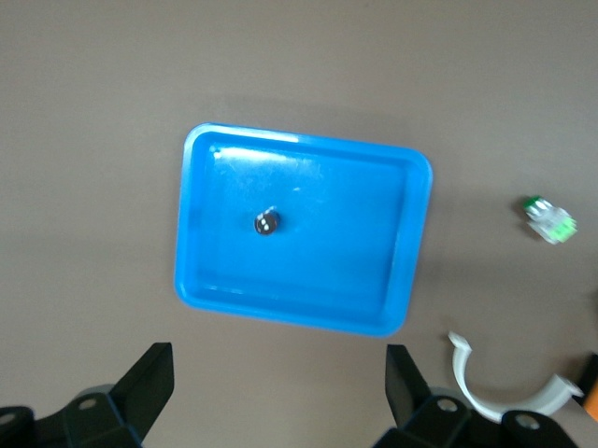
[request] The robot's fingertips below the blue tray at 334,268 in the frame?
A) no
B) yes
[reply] B)
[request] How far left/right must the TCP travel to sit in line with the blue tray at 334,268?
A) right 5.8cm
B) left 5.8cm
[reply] A)
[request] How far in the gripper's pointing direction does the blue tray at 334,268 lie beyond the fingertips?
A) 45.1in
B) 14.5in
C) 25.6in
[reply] B)
